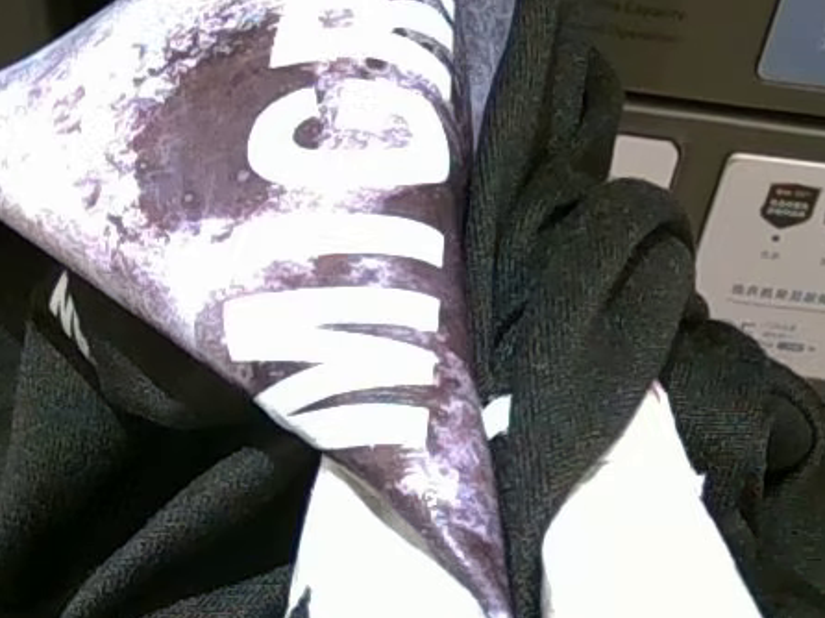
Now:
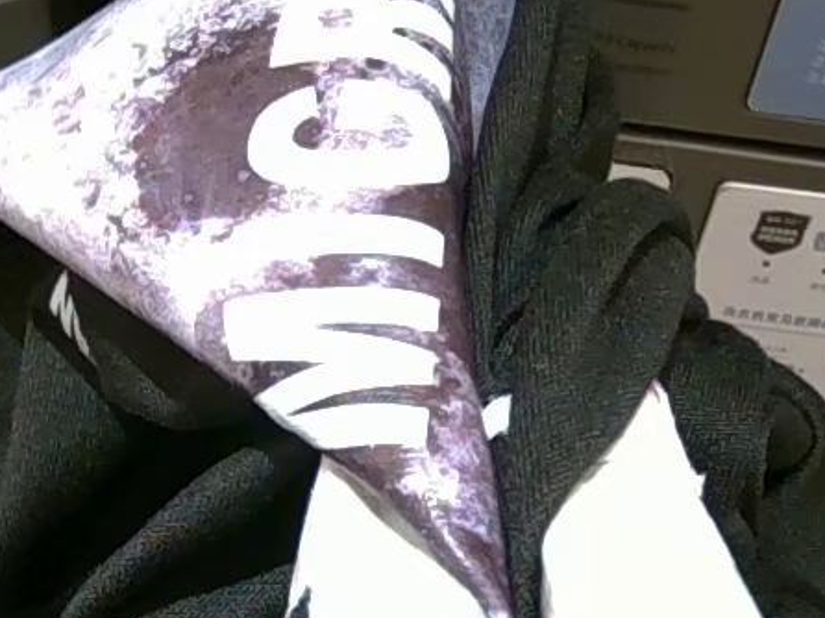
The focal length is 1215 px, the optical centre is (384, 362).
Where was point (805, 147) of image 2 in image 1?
[817, 116]
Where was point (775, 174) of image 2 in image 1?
[786, 145]
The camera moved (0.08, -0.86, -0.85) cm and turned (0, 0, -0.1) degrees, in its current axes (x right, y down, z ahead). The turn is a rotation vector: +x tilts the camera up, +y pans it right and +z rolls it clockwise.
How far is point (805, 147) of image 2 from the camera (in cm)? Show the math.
In image 1: (817, 116)
Lens distortion: small
With the camera's turn undone = (817, 116) rotated by (0, 0, 0.1) degrees = (817, 117)
Disparity in y = 117 - 147 = -30 px
Pixels from centre = 117 - 362 = -245 px
Depth = (focal length * move down - pixels from centre * move ahead) / disparity = (1215 * (-0.86) - (-245) * (-0.85)) / (-30) = (-1044.9 - 208.25) / (-30) = -1253.15 / (-30) = 41.8 cm
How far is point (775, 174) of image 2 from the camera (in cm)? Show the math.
In image 1: (786, 145)
Lens distortion: small
With the camera's turn undone = (786, 145) rotated by (0, 0, 0.1) degrees = (786, 146)
Disparity in y = 146 - 174 = -28 px
Pixels from centre = 146 - 362 = -216 px
Depth = (focal length * move down - pixels from centre * move ahead) / disparity = (1215 * (-0.86) - (-216) * (-0.85)) / (-28) = (-1044.9 - 183.6) / (-28) = -1228.5 / (-28) = 43.9 cm
